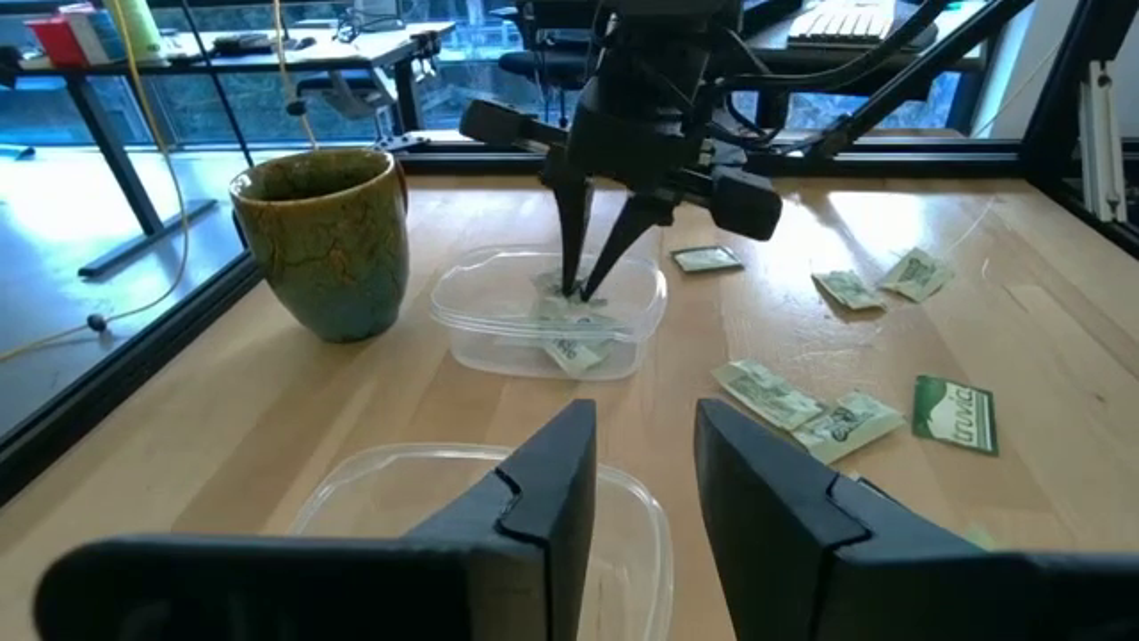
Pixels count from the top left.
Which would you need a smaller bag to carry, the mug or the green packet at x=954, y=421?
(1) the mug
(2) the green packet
2
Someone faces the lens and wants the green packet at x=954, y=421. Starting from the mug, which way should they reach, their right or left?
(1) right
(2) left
2
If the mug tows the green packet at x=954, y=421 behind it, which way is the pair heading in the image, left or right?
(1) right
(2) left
2
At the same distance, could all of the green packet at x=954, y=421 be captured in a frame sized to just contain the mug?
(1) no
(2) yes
2
